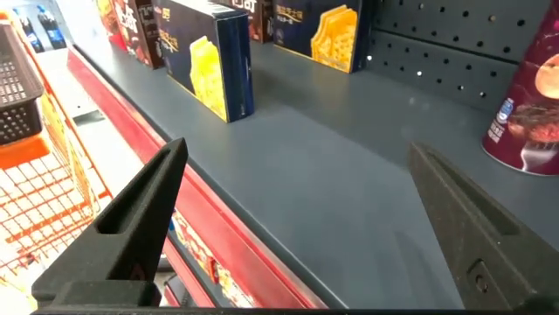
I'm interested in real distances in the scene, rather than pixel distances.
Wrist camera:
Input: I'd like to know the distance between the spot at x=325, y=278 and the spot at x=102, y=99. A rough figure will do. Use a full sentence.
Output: The Euclidean distance from the spot at x=325, y=278 to the spot at x=102, y=99 measures 42 centimetres.
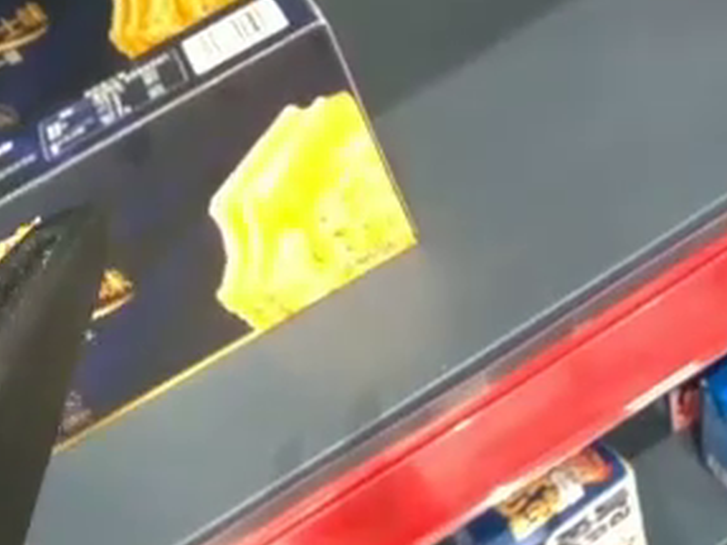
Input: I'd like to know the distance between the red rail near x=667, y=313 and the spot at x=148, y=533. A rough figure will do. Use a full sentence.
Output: The Euclidean distance from the red rail near x=667, y=313 to the spot at x=148, y=533 measures 19 centimetres.
